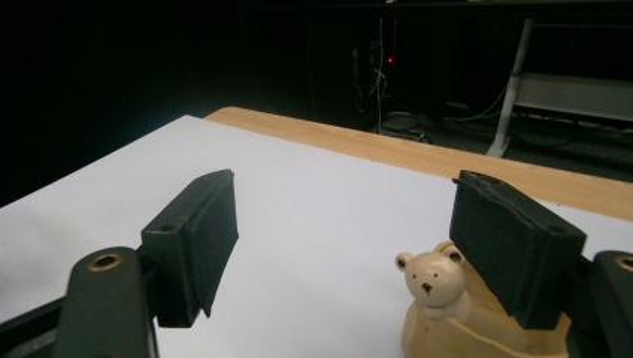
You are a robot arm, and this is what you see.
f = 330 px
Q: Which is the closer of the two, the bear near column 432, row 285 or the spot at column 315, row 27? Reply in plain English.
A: Between the spot at column 315, row 27 and the bear near column 432, row 285, the nearer to the camera turns out to be the bear near column 432, row 285.
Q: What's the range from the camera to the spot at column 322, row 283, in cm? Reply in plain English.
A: In this image, the depth of the spot at column 322, row 283 is roughly 28 cm.
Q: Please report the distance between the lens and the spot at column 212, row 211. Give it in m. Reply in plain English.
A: Along the camera's viewing axis, the spot at column 212, row 211 is 0.08 m out.
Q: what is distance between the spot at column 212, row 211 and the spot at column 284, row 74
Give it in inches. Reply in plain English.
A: The real-world distance between the spot at column 212, row 211 and the spot at column 284, row 74 is approximately 54 in.
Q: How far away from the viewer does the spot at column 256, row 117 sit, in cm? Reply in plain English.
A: From the viewpoint of this photo, the spot at column 256, row 117 is 62 cm away.
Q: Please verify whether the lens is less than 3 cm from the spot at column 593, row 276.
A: No
